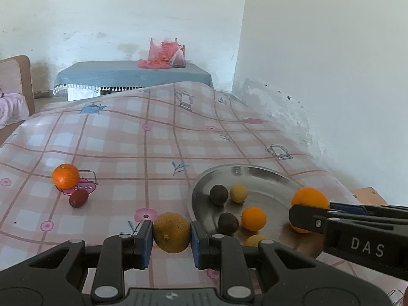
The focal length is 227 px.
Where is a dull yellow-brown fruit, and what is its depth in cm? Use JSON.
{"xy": [172, 231], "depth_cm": 13.4}
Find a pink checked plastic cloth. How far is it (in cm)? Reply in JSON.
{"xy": [132, 149], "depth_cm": 41.9}
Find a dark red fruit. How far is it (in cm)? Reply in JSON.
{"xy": [78, 199], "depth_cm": 27.4}
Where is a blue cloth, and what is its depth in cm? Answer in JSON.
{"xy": [132, 73], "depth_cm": 161.9}
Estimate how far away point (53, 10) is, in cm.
168.8
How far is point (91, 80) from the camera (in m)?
1.599
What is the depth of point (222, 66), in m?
2.368
